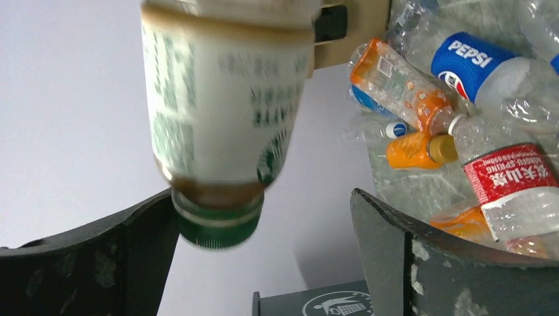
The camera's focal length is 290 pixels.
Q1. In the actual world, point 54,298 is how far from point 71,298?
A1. 5 millimetres.

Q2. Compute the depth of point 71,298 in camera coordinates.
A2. 69 millimetres.

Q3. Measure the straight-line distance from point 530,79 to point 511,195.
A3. 109 millimetres.

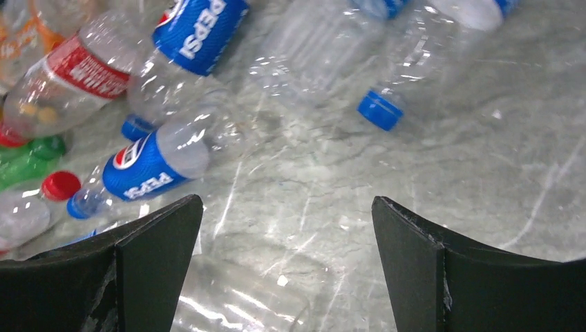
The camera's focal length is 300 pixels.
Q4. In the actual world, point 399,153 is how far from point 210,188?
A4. 182 millimetres.

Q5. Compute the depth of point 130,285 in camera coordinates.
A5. 87 millimetres.

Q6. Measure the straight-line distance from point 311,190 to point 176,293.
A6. 156 millimetres.

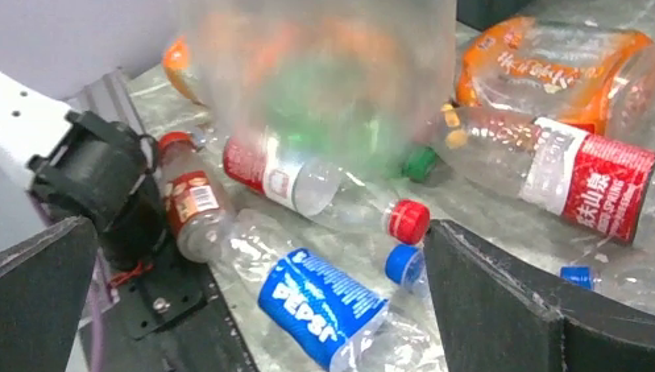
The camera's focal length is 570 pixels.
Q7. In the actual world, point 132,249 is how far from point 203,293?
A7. 76 millimetres.

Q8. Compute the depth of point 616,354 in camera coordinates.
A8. 70 millimetres.

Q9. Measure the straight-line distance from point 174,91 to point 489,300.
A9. 625 millimetres.

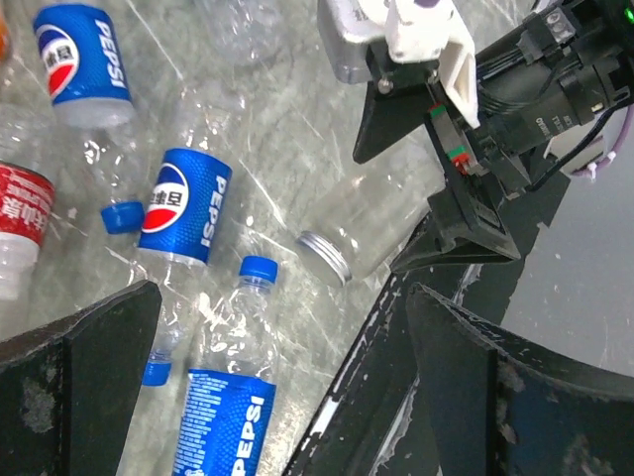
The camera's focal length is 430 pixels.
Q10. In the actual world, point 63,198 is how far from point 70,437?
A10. 293 millimetres.

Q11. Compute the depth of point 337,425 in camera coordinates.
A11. 358 millimetres.

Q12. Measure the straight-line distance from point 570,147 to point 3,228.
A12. 538 millimetres.

